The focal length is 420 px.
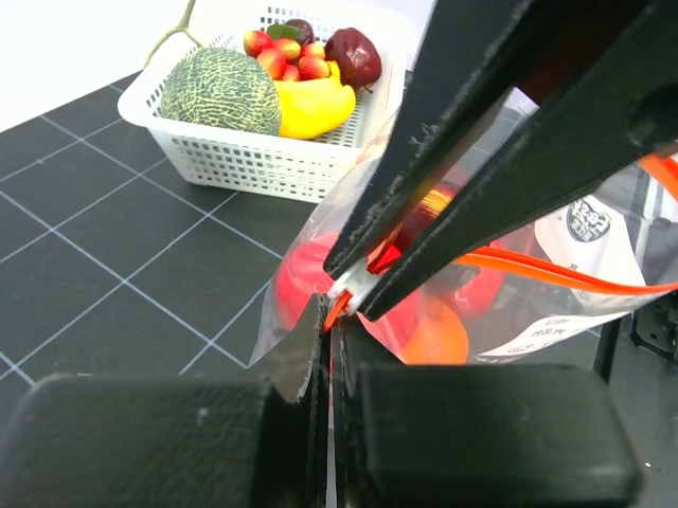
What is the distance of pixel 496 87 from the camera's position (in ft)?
0.273

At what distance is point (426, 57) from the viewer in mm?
76

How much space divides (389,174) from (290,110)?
41.9cm

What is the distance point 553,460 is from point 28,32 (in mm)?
680

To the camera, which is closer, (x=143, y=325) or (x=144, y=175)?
(x=143, y=325)

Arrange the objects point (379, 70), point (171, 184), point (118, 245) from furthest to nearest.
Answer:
point (379, 70)
point (171, 184)
point (118, 245)

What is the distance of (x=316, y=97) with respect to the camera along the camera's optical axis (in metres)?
0.481

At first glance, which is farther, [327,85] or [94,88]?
[94,88]

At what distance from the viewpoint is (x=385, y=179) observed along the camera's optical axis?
9.2 centimetres

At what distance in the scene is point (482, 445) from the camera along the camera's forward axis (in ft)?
0.105

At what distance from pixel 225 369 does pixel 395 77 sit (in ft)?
1.147

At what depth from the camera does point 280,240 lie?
0.429 meters

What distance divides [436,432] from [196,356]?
0.340 m

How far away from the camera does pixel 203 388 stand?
34 millimetres

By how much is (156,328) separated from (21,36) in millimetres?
426

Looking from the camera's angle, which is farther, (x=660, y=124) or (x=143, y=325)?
(x=143, y=325)

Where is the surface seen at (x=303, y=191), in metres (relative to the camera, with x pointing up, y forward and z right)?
(0.070, 0.444, -0.039)

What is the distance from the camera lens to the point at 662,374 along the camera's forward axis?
0.363 meters

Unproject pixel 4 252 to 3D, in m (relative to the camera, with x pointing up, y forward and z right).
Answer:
(0.004, 0.390, -0.318)

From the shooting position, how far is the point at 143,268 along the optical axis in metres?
0.392

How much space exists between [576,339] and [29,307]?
19.29 inches

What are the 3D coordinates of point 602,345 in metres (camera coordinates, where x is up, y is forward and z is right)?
(-0.083, 0.382, 0.243)

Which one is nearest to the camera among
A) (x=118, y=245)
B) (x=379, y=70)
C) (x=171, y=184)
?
(x=118, y=245)
